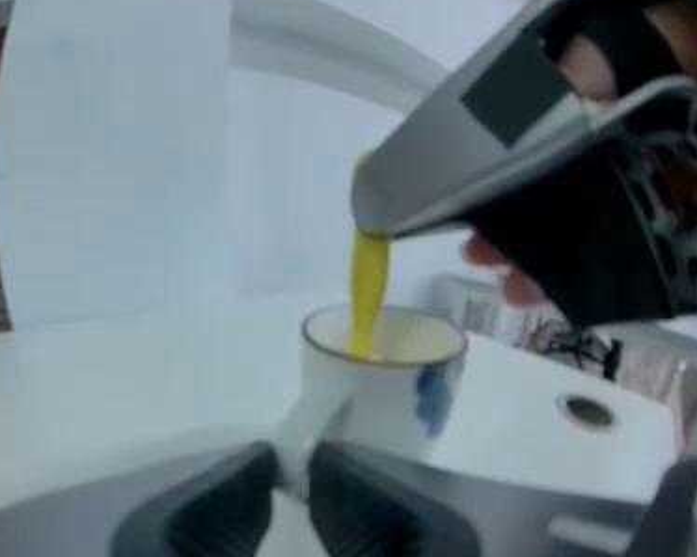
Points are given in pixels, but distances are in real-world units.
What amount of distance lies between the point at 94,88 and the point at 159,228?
0.259 meters

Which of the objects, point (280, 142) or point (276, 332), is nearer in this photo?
point (276, 332)

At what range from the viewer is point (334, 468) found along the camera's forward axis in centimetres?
8.4

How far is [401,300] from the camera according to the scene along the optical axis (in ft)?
3.566

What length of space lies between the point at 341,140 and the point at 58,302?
0.790 metres

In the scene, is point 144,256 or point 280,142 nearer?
point 144,256

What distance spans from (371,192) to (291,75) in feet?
2.552

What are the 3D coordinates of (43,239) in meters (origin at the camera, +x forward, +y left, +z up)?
(0.272, 0.448, 0.072)

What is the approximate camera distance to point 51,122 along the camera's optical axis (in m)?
0.252

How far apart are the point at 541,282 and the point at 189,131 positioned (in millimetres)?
512

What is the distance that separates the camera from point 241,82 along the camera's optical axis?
58.0 centimetres

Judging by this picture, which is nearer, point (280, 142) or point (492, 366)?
point (492, 366)

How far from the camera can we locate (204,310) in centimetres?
42.1

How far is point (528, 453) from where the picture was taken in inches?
6.75

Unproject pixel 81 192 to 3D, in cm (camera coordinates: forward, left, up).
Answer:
(30.2, 39.4, 14.3)

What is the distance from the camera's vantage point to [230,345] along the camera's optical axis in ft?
1.008

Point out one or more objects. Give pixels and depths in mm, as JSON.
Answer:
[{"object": "brush", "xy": [371, 295], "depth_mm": 115}]

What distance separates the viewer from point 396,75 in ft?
2.949
